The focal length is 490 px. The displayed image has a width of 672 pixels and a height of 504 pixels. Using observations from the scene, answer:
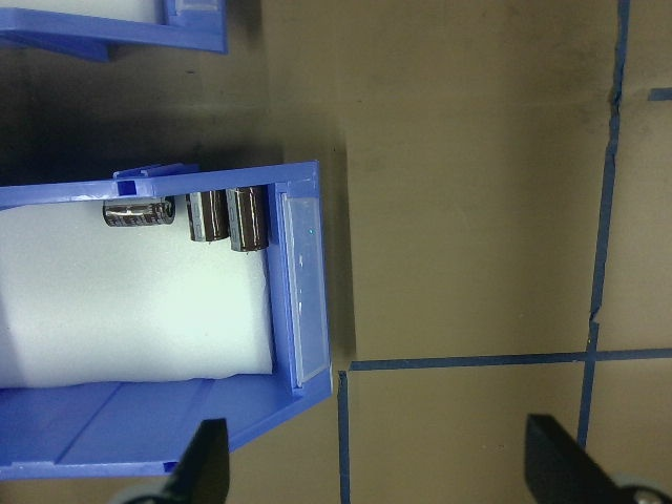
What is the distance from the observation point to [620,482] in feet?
1.650

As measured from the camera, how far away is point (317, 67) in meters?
0.400

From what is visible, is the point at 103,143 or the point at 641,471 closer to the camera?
the point at 103,143

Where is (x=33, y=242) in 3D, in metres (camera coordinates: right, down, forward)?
(-0.256, -0.008, 0.403)

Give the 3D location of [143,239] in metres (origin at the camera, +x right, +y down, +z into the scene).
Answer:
(-0.164, -0.009, 0.405)

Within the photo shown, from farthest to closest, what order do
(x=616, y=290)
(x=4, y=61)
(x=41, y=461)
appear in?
(x=616, y=290) → (x=4, y=61) → (x=41, y=461)

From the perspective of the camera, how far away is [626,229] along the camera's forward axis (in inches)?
17.19

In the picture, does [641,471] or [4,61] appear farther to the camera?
[641,471]

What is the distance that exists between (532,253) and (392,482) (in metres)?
0.272

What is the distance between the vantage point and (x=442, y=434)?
0.486 meters

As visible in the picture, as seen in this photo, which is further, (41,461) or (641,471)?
(641,471)

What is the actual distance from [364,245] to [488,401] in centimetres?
20.1

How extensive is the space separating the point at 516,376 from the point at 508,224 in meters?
0.152

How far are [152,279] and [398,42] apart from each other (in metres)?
0.285

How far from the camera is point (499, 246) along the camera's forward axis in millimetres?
439

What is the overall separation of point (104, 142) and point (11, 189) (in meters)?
0.142

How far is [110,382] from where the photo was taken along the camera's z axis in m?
0.439

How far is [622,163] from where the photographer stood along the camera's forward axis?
0.422 meters

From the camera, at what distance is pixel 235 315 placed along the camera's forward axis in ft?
1.387

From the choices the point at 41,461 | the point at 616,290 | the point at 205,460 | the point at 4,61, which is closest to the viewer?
the point at 205,460

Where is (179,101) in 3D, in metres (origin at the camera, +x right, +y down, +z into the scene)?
(-0.135, -0.125, 0.405)

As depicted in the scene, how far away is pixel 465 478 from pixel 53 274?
0.438 meters

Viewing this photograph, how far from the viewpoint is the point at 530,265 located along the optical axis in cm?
44.4
